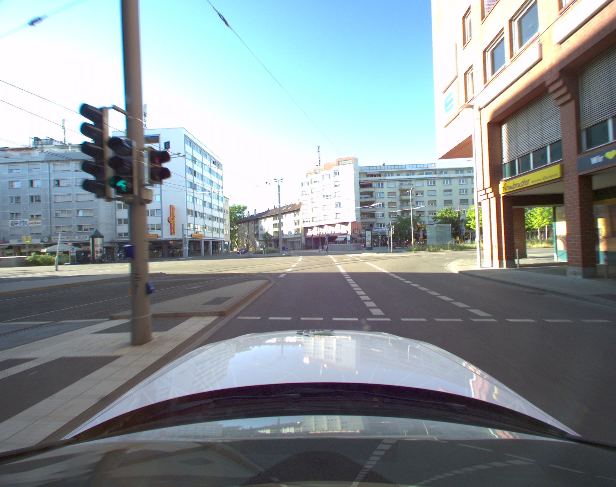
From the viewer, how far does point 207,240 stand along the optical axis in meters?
54.0

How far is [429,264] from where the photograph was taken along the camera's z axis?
1505 cm

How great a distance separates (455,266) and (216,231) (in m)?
55.0

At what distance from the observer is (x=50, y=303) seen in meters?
7.05

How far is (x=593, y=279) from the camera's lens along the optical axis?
7799mm

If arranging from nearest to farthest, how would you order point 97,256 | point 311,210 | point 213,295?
point 213,295 < point 97,256 < point 311,210

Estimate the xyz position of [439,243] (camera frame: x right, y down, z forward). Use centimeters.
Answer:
(1844, 16, 3357)

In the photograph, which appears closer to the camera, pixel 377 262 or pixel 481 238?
pixel 481 238

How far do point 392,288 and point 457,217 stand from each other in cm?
5084

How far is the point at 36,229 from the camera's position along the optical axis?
4224 cm

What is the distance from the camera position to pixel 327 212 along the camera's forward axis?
63.5m

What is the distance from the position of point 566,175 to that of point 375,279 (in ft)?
26.3

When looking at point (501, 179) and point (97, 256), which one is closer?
point (501, 179)

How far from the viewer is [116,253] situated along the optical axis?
148ft

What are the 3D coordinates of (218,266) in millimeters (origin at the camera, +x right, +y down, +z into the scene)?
(-7774, 1976, 19060)

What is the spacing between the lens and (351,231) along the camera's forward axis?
195 ft

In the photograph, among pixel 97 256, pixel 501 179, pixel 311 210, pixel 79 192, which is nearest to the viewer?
pixel 501 179

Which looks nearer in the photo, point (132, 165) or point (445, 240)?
point (132, 165)

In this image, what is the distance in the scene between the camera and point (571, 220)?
27.9ft

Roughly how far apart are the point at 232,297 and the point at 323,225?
199ft

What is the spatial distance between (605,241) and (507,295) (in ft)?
30.2

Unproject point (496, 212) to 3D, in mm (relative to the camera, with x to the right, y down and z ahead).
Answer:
(9478, -1475, 11840)

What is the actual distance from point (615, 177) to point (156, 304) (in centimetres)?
1635
